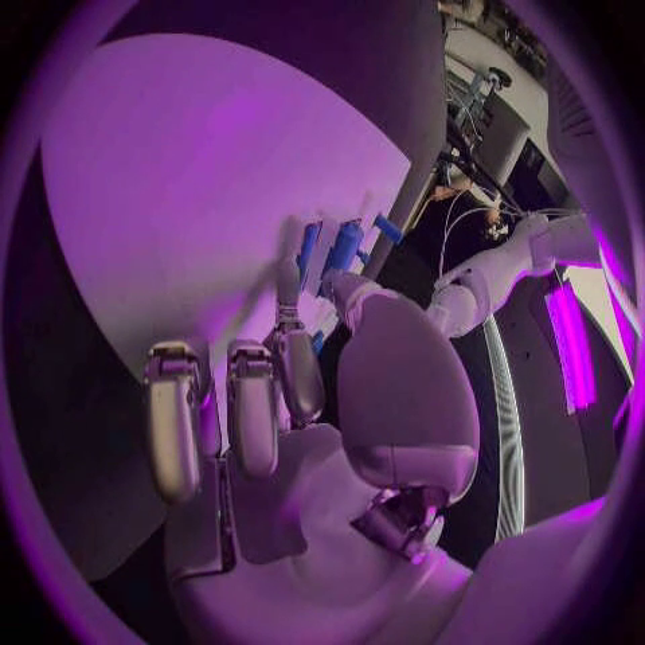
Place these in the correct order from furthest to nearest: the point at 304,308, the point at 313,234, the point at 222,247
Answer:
the point at 304,308 > the point at 313,234 > the point at 222,247

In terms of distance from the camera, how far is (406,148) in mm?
202

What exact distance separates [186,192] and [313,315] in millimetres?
230

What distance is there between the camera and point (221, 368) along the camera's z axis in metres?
0.133

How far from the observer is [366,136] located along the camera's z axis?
11.9cm

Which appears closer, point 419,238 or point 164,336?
point 164,336

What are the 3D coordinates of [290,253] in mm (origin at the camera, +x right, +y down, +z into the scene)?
(-21, -41, 131)

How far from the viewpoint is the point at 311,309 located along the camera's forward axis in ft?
0.810

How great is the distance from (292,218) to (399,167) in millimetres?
214

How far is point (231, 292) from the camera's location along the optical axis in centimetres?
10.1

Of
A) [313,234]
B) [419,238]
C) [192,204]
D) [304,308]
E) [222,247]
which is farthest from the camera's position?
[419,238]

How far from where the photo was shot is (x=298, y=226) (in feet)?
0.394

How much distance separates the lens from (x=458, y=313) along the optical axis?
0.275m

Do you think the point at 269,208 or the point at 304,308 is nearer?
the point at 269,208

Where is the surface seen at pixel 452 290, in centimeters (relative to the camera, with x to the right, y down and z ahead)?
(25.7, -4.7, 29.3)

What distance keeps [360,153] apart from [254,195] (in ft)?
0.346

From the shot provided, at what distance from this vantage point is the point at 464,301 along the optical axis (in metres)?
0.273

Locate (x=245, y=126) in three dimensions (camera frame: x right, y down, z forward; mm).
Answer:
(-30, -64, 54)

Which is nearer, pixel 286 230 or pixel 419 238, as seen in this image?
pixel 286 230

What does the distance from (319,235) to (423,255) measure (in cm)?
268.2

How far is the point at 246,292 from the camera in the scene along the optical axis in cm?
11.3

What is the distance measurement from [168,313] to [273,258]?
7.0 cm

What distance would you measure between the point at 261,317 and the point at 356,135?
141 mm
